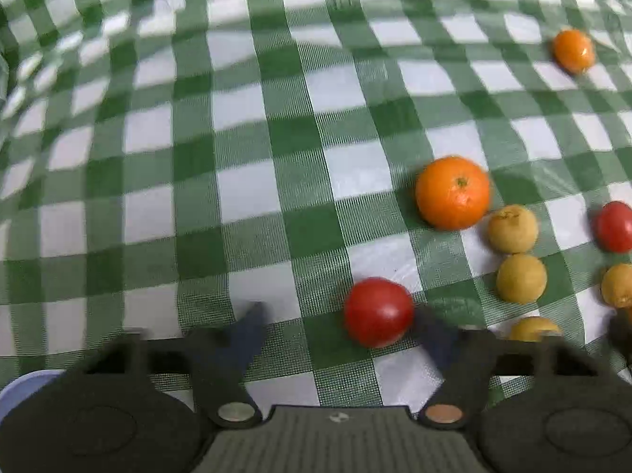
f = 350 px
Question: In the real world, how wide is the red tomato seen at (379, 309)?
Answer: Approx. 30 millimetres

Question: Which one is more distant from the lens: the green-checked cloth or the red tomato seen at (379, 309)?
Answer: The green-checked cloth

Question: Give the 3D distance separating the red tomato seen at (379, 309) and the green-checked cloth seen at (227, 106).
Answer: Approx. 152 millimetres

